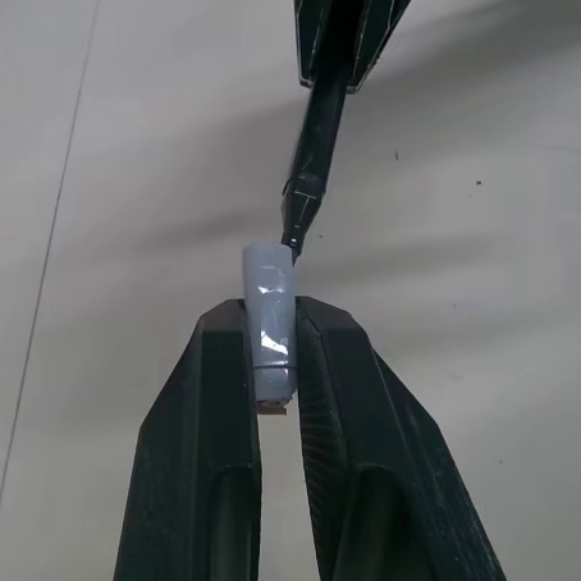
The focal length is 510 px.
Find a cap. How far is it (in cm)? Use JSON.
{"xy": [269, 307], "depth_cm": 9.3}
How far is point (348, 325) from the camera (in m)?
0.081
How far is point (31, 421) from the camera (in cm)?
24.6
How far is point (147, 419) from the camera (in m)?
0.070
